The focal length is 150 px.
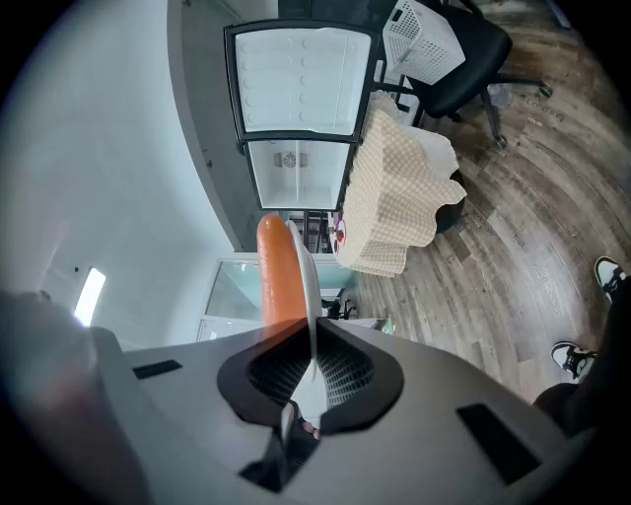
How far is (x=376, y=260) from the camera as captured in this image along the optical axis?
61.0 cm

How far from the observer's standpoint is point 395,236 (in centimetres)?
48.4

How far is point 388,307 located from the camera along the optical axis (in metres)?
1.575

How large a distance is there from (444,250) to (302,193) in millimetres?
1025

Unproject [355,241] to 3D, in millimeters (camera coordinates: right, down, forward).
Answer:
(165, -34, 628)

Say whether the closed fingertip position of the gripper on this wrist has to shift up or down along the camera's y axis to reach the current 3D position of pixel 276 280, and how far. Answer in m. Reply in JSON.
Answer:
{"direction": "up", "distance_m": 0.030}

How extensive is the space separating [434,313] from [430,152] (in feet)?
3.592

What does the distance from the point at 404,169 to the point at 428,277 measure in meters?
0.980

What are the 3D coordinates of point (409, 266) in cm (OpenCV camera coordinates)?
(85.4, 16.5, 124.3)

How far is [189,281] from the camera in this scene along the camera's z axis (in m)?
1.920

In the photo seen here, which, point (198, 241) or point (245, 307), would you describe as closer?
point (198, 241)

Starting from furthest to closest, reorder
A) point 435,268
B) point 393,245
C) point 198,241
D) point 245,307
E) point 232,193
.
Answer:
point 232,193 > point 245,307 > point 198,241 > point 435,268 > point 393,245

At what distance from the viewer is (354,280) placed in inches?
110.37

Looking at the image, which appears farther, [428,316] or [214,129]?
[214,129]

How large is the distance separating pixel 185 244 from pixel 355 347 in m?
3.224

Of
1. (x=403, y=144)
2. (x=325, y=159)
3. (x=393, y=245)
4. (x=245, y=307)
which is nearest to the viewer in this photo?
(x=403, y=144)

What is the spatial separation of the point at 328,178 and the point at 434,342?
1.410m

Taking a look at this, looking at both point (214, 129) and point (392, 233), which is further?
point (214, 129)

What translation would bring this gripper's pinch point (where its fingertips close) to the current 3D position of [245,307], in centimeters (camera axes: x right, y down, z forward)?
(-136.4, 105.4, 245.3)

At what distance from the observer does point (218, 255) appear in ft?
7.306

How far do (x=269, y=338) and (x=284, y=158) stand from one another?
0.867 metres

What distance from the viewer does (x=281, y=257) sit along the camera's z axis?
0.334 ft

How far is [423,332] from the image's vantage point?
0.984m

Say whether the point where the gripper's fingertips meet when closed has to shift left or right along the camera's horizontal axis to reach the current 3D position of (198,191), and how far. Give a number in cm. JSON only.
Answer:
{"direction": "left", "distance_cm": 136.3}

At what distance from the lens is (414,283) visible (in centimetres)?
116.7

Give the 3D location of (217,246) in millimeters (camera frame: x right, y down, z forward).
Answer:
(-1675, -49, 2226)

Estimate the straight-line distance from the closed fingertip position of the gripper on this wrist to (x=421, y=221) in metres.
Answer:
0.538
